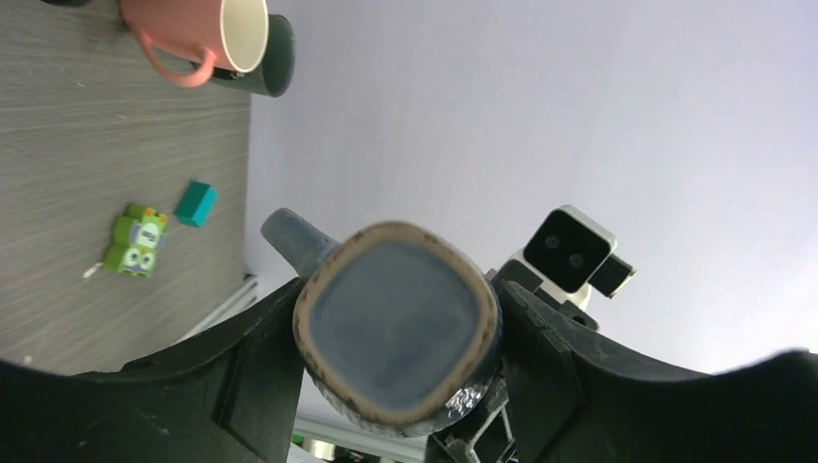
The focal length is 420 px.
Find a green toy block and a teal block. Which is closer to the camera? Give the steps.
Green toy block: at (137, 236), depth ≈ 41.5 cm
Teal block: at (194, 207), depth ≈ 49.6 cm
Depths: 41.5 < 49.6
Closer: green toy block
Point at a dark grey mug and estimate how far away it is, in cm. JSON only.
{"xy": [251, 82], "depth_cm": 46.2}
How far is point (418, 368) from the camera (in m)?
0.10
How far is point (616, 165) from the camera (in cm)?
60.1
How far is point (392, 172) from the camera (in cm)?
65.1
